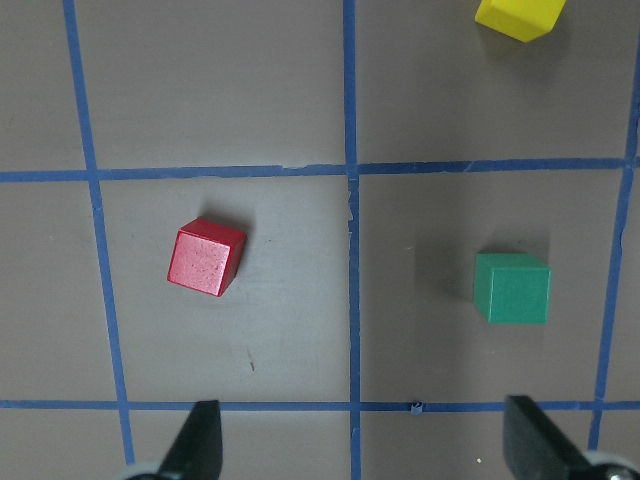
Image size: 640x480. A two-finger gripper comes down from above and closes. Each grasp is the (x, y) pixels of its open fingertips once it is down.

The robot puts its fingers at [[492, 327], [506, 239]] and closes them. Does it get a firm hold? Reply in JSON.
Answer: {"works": true}

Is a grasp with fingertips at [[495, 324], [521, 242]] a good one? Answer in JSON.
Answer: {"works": true}

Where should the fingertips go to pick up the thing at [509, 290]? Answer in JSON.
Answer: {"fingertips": [[459, 297], [553, 278]]}

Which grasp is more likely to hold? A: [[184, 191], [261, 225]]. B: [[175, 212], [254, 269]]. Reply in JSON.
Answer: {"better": "B", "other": "misses"}

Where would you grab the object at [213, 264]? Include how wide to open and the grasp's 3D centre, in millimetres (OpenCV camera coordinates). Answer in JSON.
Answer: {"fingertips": [[172, 243], [247, 266]], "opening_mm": 70, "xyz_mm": [-102, 12, 420]}

